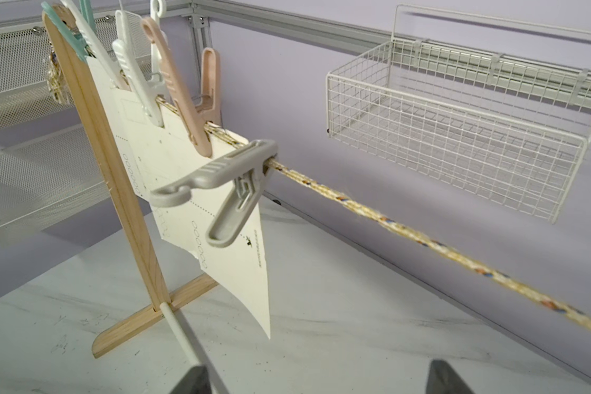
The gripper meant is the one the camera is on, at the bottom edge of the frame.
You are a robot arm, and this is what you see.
Where does the grey clothespin @ column 241, row 168 sit laterally compared with the fingertips, in cm? Use a full sentence.
Answer: Seen from the wrist camera, the grey clothespin @ column 241, row 168 is offset from the fingertips by 3.3 cm to the left.
Looking down the gripper's axis, how far ahead of the tips is the grey clothespin @ column 241, row 168, in cm? Use a full sentence.
Answer: Moving straight along its axis, the tool tip reaches the level of the grey clothespin @ column 241, row 168 after 7.7 cm.
